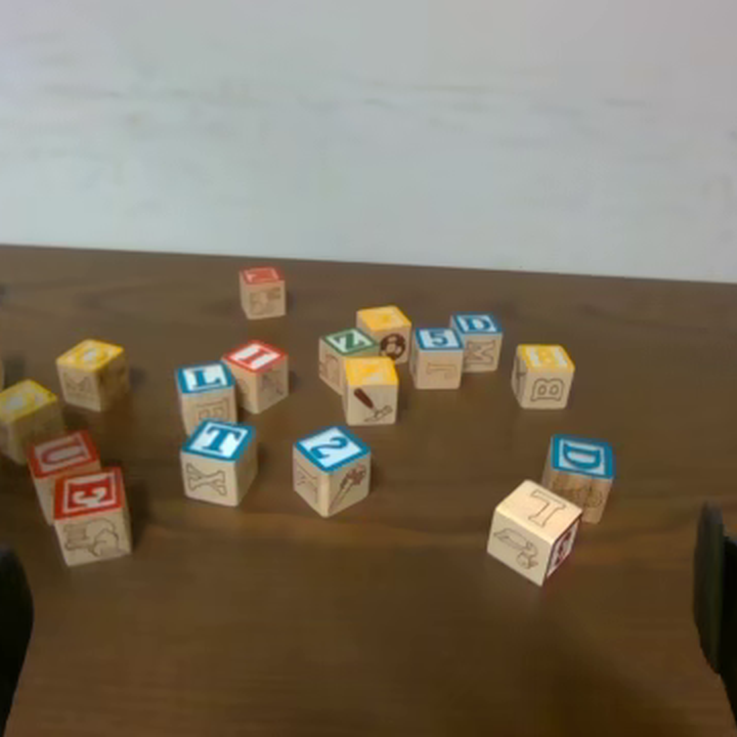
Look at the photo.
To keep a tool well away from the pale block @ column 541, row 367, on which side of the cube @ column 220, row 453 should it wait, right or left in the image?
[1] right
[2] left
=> 2
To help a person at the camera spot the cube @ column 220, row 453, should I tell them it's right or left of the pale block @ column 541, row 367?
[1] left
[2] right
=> 1
